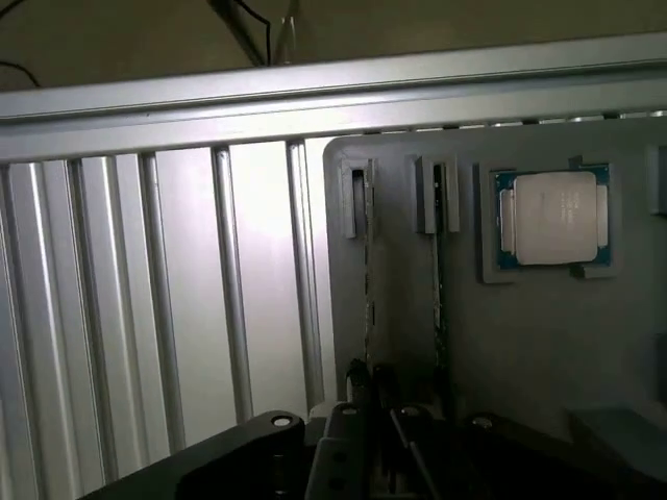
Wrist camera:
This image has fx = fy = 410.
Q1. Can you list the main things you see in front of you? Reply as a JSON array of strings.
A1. ["computer processor", "grey tray", "ribbed silver metal surface", "black gripper", "thin upright boards in slots", "dark cables"]

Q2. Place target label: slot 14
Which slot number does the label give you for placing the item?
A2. The label gives slot 14.

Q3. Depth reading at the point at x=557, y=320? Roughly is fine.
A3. around 20 centimeters

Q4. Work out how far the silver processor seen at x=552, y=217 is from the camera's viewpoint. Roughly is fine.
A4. around 18 centimeters

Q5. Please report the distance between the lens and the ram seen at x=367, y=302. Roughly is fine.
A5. around 19 centimeters

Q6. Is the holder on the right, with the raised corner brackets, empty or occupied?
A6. It is occupied.

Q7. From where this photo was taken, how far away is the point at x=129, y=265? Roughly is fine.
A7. around 22 centimeters

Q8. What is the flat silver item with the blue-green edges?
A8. It is a computer processor.

